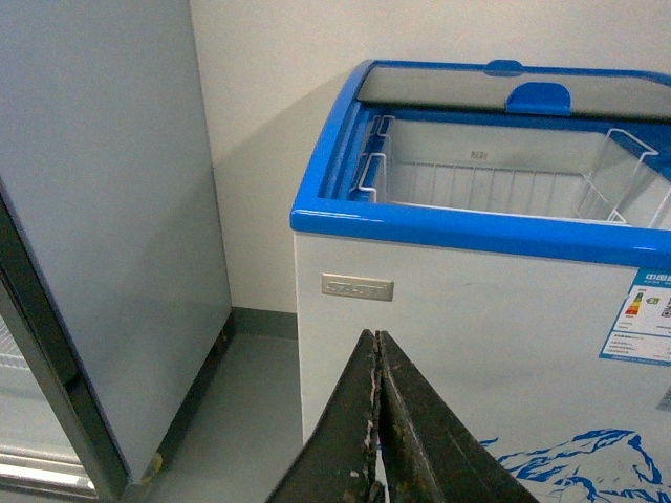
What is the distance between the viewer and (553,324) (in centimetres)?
40.0

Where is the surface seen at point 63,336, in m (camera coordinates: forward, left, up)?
(0.597, 0.391, -0.114)

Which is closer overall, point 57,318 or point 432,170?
point 57,318

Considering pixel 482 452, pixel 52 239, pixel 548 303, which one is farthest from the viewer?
pixel 52 239

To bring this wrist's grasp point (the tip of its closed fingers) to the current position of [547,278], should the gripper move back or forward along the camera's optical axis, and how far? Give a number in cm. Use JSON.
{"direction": "forward", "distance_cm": 27.4}

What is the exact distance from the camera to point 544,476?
523mm

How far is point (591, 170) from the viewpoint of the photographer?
80.7 cm

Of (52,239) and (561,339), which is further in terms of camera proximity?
(52,239)

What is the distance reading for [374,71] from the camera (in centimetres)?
70.9

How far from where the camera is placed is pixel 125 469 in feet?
2.585

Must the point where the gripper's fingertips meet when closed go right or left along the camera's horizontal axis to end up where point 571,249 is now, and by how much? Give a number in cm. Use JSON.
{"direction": "right", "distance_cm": 19.3}

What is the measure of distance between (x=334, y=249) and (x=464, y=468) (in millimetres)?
343

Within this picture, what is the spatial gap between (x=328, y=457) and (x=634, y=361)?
460 millimetres

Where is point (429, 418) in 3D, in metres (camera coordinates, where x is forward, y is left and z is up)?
(0.070, -0.016, -0.027)

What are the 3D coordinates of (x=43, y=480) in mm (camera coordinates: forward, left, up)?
(769, 541, -413)

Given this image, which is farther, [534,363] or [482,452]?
[534,363]

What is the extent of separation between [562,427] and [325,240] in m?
0.346

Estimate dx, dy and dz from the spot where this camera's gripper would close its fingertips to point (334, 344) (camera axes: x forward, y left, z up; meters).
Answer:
(0.362, 0.009, -0.074)

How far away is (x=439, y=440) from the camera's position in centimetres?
6.6

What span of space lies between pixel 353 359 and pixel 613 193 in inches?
31.35

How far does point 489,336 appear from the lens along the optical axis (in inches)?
16.56

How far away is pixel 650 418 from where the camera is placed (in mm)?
442

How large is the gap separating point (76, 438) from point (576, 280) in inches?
29.75

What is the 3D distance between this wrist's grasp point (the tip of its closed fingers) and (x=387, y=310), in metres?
0.330

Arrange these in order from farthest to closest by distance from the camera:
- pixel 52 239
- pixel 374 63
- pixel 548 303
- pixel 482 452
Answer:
pixel 374 63 > pixel 52 239 > pixel 548 303 > pixel 482 452

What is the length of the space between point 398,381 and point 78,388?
0.713m

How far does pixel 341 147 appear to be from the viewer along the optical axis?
1.613 feet
